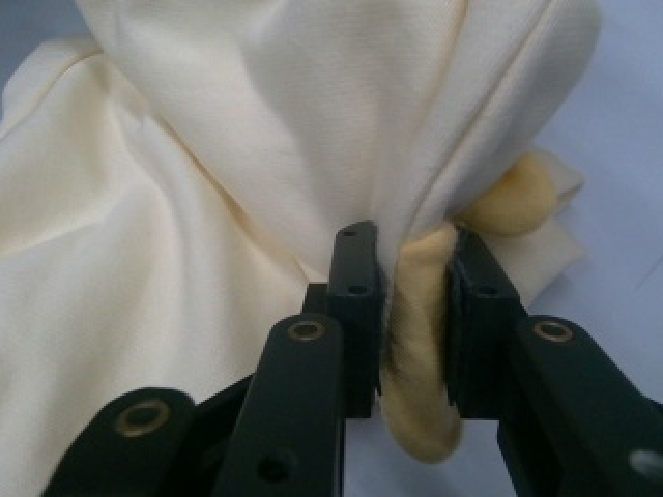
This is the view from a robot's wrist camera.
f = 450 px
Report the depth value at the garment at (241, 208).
11 cm
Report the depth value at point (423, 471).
11 cm
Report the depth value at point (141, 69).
11 cm
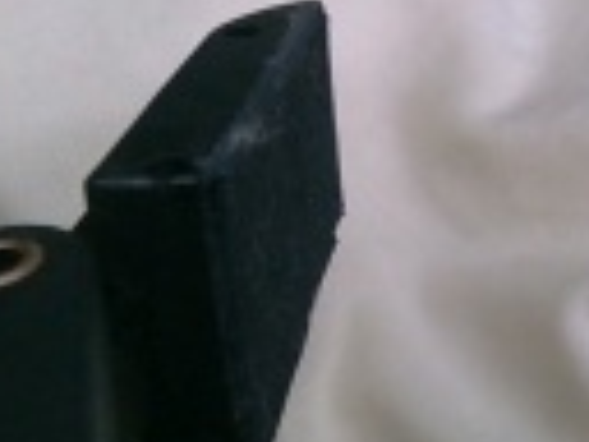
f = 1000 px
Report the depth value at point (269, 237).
9 cm
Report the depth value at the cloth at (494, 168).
17 cm
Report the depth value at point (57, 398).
7 cm
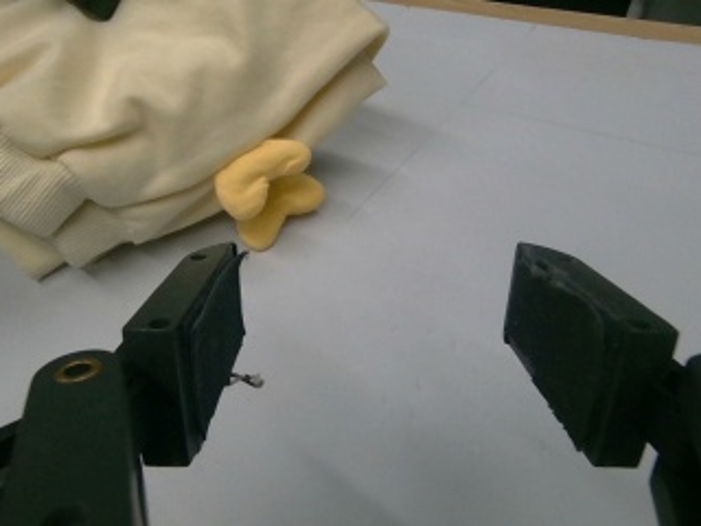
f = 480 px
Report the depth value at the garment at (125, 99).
19 cm
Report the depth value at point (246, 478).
15 cm
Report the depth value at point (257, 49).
21 cm
